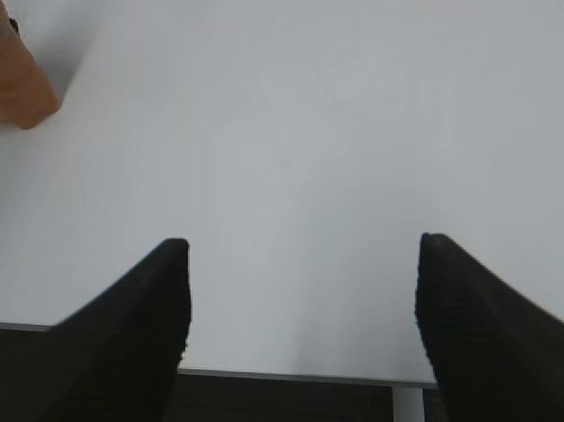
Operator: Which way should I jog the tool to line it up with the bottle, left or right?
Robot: Left
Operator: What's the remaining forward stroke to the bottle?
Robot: 29.9 centimeters
